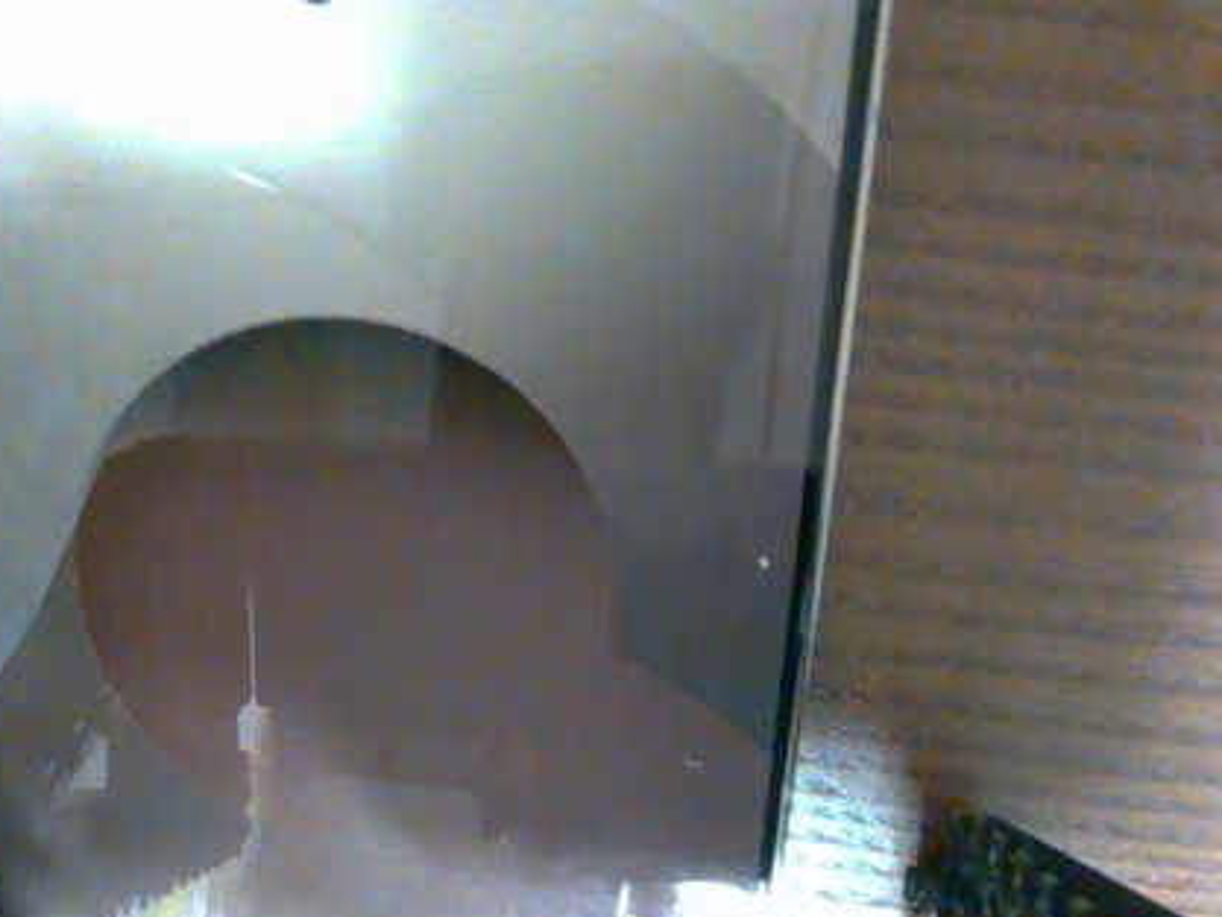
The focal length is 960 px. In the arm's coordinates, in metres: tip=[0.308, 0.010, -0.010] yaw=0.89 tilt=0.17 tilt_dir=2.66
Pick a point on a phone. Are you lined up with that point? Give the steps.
Phone: pixel (358, 279)
Going straight down, the gripper lands at: (469, 865)
Offset right in the image ≈ -0.010 m
Offset up in the image ≈ 0.056 m
Image right, in the arm's axes = (cos(yaw), sin(yaw)) = (cos(0.89), sin(0.89)) = (0.629, 0.777)
Image up, in the arm's axes = (-sin(yaw), cos(yaw)) = (-0.777, 0.629)
Move = offset right · image right + offset up · image up = -0.010 · (0.629, 0.777) + 0.056 · (-0.777, 0.629) = (-0.050, 0.027) m
New position = tip + move = (0.308, 0.010) + (-0.050, 0.027) = (0.258, 0.037) m
Length of the move = √((-0.050)² + 0.027²) = 0.057 m
Lined up (within 0.02 m)? 0.057 ≥ 0.02, so no
